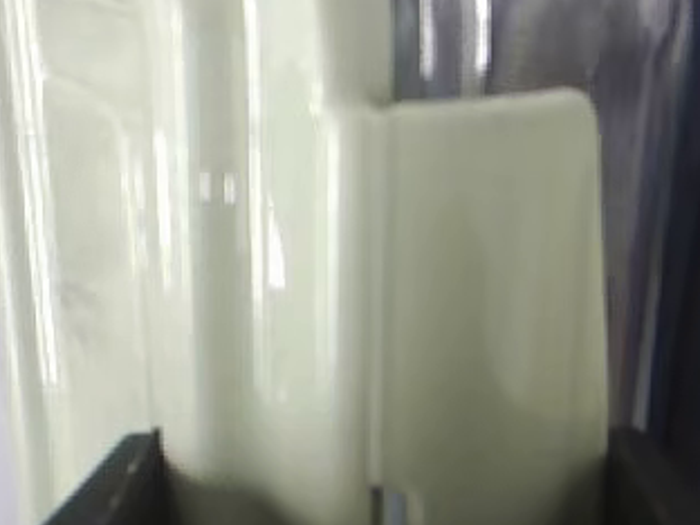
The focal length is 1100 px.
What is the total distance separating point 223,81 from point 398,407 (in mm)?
31

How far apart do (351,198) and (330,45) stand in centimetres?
1.2

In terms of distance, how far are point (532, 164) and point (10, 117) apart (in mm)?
79

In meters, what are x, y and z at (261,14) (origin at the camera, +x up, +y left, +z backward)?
(0.020, 0.007, -0.090)

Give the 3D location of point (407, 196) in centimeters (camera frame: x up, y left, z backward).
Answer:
(0.5, -0.4, -8.5)

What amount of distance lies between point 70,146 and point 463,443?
0.063 m

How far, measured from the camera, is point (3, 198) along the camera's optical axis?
149 millimetres

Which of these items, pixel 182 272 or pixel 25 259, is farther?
pixel 25 259

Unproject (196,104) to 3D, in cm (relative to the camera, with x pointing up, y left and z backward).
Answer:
(1.4, 1.3, -9.5)

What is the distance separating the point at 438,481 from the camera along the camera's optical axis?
92 mm

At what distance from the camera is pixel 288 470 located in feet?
0.317

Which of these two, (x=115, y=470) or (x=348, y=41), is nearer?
(x=348, y=41)

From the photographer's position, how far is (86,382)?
142 millimetres

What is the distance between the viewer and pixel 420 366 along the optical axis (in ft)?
0.293

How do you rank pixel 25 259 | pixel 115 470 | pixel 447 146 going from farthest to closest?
pixel 25 259, pixel 115 470, pixel 447 146

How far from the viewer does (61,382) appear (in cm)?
14.9

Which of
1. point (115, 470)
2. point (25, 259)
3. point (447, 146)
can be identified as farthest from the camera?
point (25, 259)

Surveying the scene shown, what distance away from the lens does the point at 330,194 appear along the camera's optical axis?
8.6 centimetres

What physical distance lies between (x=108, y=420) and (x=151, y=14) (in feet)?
0.198

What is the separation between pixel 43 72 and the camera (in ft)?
0.427

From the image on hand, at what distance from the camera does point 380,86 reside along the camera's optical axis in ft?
0.280

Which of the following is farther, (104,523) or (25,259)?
(25,259)

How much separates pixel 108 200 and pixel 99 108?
0.40 inches
